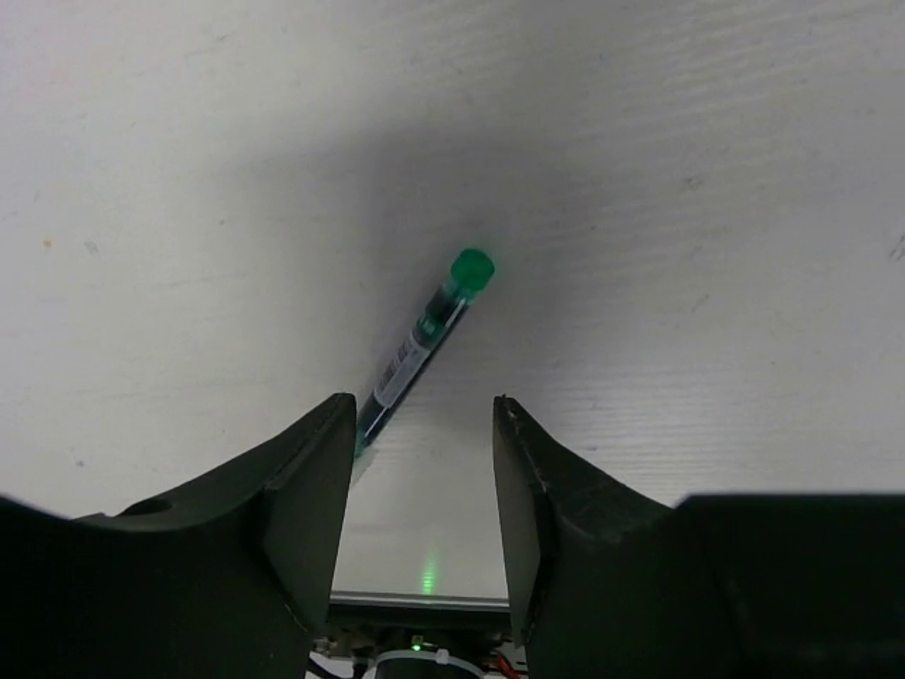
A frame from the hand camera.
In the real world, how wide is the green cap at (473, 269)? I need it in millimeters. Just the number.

10

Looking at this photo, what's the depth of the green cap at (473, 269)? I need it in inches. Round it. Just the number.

5

